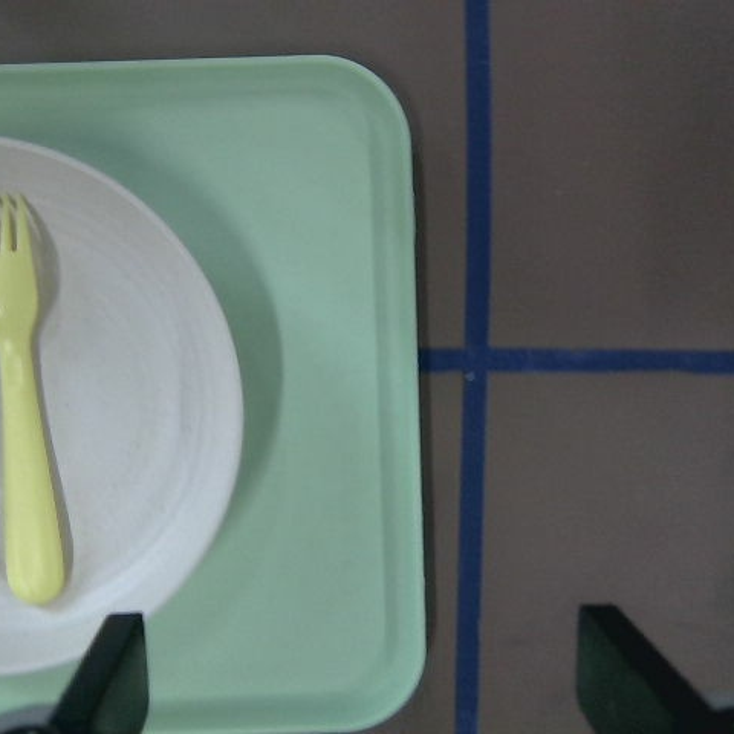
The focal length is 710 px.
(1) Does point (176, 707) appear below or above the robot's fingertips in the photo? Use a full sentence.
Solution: Point (176, 707) appears below the robot's fingertips in the photo.
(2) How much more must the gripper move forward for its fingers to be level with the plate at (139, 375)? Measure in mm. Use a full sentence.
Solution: The fingertips would draw even with the plate at (139, 375) after a forward move of 127mm.
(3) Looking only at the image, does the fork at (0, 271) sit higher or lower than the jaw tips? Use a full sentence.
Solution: The fork at (0, 271) is higher in the image.
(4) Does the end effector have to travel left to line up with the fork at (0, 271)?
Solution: yes
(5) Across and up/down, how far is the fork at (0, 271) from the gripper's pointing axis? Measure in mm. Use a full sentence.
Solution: To line the gripper up with the fork at (0, 271) in its own frame, it should move 126mm left and 83mm up.
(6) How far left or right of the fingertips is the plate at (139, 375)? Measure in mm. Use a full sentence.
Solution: The sideways correction needed to align the end effector with the plate at (139, 375) is 79mm left.
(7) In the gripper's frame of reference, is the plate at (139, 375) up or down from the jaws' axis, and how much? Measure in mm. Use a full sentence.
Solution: The gripper's vertical error to the plate at (139, 375), expressed in its own frame, is 42mm up.
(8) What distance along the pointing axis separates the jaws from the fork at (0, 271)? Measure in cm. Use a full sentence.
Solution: The approach depth from the fingertips to the fork at (0, 271) is about 11.2cm.
